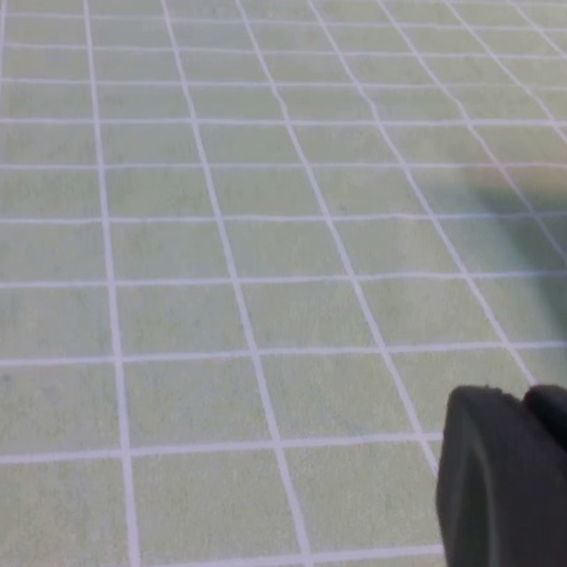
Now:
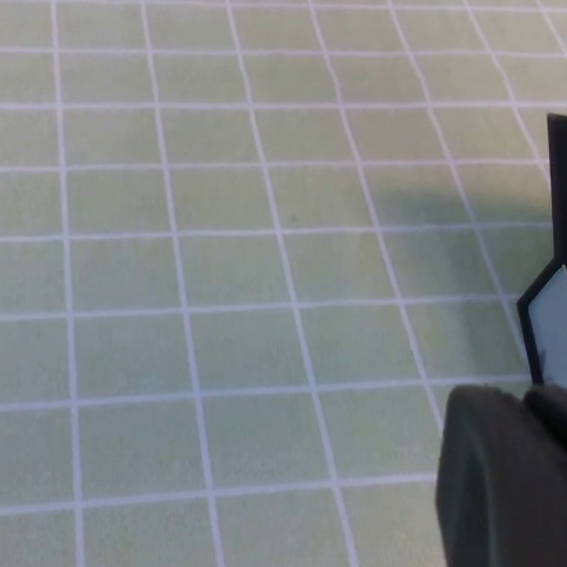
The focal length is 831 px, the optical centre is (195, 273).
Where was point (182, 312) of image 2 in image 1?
[232, 282]
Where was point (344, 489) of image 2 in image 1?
[431, 442]
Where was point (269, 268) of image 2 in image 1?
[322, 247]
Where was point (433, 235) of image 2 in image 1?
[492, 222]
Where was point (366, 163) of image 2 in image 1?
[411, 165]
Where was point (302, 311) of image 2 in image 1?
[361, 282]
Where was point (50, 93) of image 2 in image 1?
[87, 111]
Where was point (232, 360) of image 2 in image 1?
[290, 324]
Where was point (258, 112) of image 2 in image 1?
[296, 127]
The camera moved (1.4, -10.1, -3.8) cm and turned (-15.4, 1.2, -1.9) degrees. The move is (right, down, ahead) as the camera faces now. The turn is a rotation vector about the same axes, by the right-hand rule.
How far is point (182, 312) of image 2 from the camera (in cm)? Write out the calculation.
Same point in image 1: (232, 282)
Lens distortion: small
Corrected for the turn = (232, 282) rotated by (15.4, -1.2, 1.9) degrees = (219, 55)
Shift in y = 55 - 312 = -257 px
Pixels from centre = 55 - 273 = -218 px
Depth = (focal length * move down - pixels from centre * move ahead) / shift = (831 * (-10.1) - (-218) * (-3.8)) / (-257) = (-8393.1 - 828.4) / (-257) = -9221.5 / (-257) = 35.9 cm
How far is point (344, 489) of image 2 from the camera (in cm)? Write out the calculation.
Same point in image 1: (431, 442)
Lens distortion: small
Corrected for the turn = (431, 442) rotated by (15.4, -1.2, 1.9) degrees = (406, 223)
Shift in y = 223 - 489 = -266 px
Pixels from centre = 223 - 273 = -50 px
Depth = (focal length * move down - pixels from centre * move ahead) / shift = (831 * (-10.1) - (-50) * (-3.8)) / (-266) = (-8393.1 - 190) / (-266) = -8583.1 / (-266) = 32.3 cm
